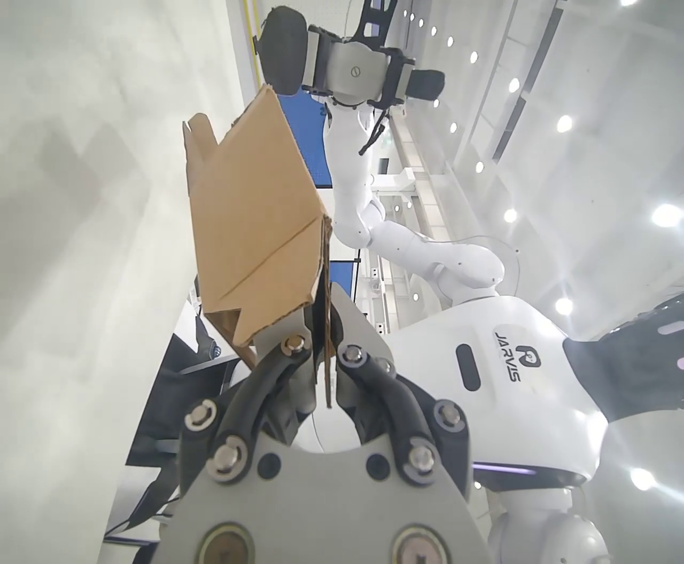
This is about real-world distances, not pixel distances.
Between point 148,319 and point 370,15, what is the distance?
0.408m

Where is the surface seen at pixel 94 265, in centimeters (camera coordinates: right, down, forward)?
(-19.5, -1.8, 20.5)

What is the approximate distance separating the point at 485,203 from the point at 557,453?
543.6 centimetres

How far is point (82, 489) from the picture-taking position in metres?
0.182

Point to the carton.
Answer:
(251, 224)

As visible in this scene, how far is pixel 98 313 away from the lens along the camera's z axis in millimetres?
209

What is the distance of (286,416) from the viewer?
86 millimetres

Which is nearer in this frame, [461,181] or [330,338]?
[330,338]

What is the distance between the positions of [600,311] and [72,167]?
184.22 inches

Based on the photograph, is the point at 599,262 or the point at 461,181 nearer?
the point at 599,262

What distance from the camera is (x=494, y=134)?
167.71 inches

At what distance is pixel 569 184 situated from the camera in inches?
126.63

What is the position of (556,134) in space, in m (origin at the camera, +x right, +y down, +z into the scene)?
(3.163, -2.093, 3.266)

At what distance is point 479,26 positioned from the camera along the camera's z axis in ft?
13.337

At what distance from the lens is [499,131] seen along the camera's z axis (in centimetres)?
415.6

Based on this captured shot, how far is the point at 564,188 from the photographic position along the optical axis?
129.60 inches

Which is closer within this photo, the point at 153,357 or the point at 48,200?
the point at 48,200

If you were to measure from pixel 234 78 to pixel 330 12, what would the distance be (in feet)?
8.088
